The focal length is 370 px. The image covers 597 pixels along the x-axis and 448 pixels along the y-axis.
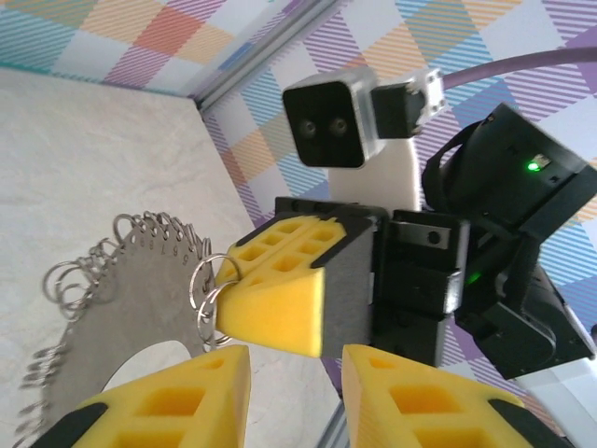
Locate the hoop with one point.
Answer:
(76, 286)

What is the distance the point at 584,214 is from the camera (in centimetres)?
57.2

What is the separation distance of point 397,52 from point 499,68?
519 mm

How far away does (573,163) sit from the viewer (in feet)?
0.61

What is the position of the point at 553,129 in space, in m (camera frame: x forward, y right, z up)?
(0.572, 0.411, 0.151)

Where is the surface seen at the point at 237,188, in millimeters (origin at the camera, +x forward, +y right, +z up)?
(860, -131, 87)

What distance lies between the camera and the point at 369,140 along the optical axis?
0.17m

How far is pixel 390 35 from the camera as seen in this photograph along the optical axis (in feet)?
2.15

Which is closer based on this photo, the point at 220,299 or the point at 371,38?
the point at 220,299

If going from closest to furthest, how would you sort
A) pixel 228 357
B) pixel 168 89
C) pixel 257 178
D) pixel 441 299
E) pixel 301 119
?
pixel 228 357 → pixel 441 299 → pixel 301 119 → pixel 168 89 → pixel 257 178

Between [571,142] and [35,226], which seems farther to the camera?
[571,142]

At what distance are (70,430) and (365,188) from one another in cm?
16.1

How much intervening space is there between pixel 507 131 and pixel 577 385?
0.18 meters

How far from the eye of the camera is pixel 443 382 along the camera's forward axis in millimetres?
69

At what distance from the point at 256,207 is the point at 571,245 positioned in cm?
60.1

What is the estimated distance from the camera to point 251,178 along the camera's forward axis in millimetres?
840

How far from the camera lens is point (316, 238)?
158 millimetres

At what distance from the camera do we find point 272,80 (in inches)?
30.35
